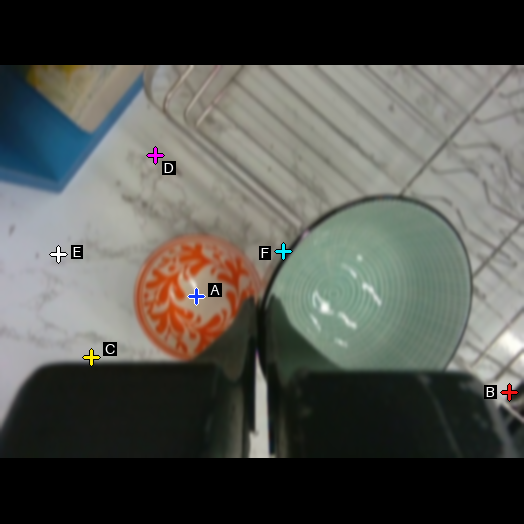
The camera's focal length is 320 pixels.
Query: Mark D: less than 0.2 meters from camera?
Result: No
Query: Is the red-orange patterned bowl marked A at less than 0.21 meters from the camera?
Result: No
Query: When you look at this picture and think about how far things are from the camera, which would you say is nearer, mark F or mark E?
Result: Closer: mark F
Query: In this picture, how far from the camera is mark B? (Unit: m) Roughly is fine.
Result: Looks like 0.35 meters.
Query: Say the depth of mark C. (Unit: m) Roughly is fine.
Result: It's 0.35 meters away.
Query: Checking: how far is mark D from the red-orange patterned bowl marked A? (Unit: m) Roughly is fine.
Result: They're about 0.15 meters apart.
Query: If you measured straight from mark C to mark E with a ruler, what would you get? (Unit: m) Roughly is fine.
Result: About 0.12 meters, straight-line.
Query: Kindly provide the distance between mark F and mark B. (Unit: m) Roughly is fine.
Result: Approximately 0.37 meters.
